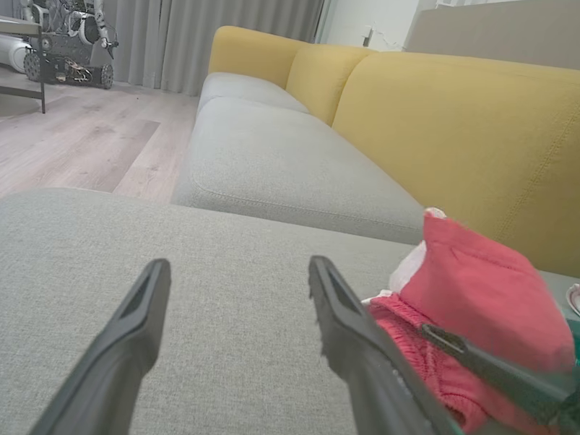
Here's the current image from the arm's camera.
how far is the spot at column 256, row 384 from the yellow backrest near column 497, row 128 in real life
Report lengths in inches. Tell me briefly.
Answer: About 29.4 inches.
How much farther from the viewer is the yellow backrest near column 497, row 128 than the spot at column 72, row 402 (inches)? Answer in a sentence.
Answer: The yellow backrest near column 497, row 128 is farther by 28.2 inches.
What is the depth value of the spot at column 188, row 6 (inches)? Tell me briefly.
Answer: Estimated at 126.7 inches.
Check whether the distance from the camera to the spot at column 381, row 110 exceeds 100 inches. Write 1 for yes and 0 for no.
Answer: 0
For this image, determine the depth of the spot at column 382, row 182. Report lengths in inches. Tell me briefly.
Answer: Close to 35.4 inches.
Estimate the camera's range to the spot at column 90, row 248. Report lengths in inches. Tell me briefly.
Answer: Estimated at 12.8 inches.
What is the depth value of the spot at column 256, row 384 (inches)? Tell me briefly.
Answer: Its depth is about 9.4 inches.
